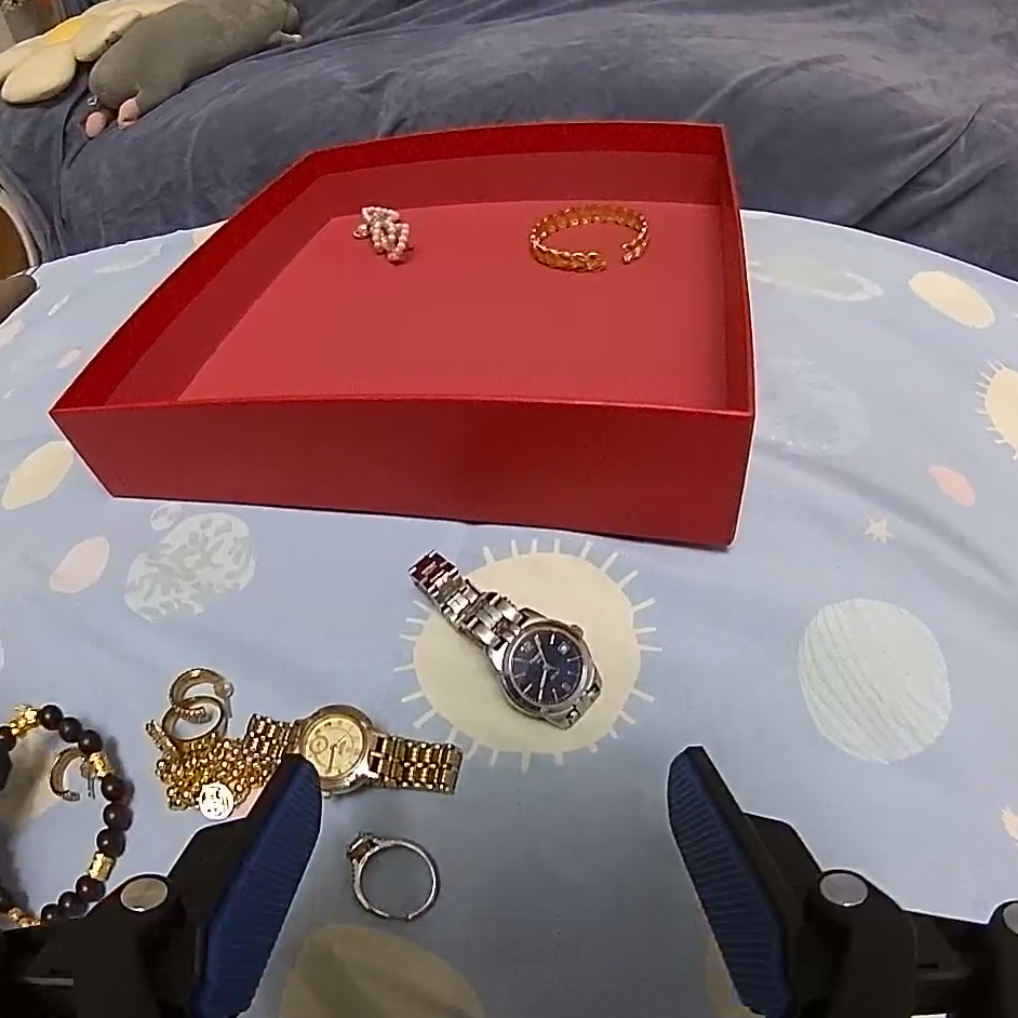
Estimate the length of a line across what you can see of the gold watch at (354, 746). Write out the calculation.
True span: about 2.1 cm
Edges: (335, 796), (366, 716)
Span in the image = sqrt((366 - 335)^2 + (796 - 716)^2) = 86 px
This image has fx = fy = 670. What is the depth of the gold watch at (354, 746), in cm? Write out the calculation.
Depth = focal length * true span / span in the image = 670 * 2.1 / 86 = 16.4 cm
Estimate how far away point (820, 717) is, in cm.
15.1
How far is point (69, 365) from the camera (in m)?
0.325
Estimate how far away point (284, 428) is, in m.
0.185
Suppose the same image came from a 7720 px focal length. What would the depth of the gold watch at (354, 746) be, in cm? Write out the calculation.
Depth = focal length * true span / span in the image = 7720 * 2.1 / 86 = 188.5 cm
